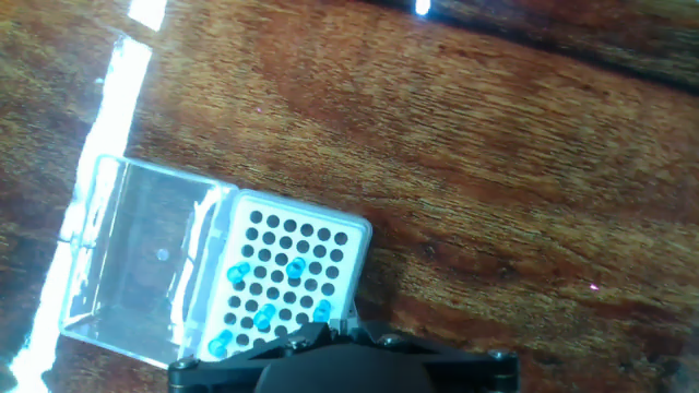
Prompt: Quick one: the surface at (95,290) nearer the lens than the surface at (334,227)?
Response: nope

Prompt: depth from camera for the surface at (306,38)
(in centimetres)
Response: about 34.7 centimetres

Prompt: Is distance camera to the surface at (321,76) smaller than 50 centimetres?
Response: yep

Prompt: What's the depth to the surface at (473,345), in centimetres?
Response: about 35.4 centimetres

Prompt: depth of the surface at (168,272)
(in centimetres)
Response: about 35.4 centimetres

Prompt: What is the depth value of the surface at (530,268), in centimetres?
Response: about 35.2 centimetres

